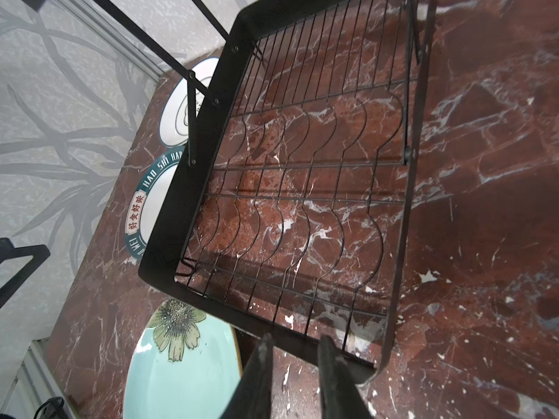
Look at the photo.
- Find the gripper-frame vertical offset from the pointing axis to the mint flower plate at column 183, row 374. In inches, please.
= down: 8.2
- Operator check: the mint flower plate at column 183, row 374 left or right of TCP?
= left
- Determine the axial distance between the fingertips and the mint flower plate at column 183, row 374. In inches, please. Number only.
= 4.4
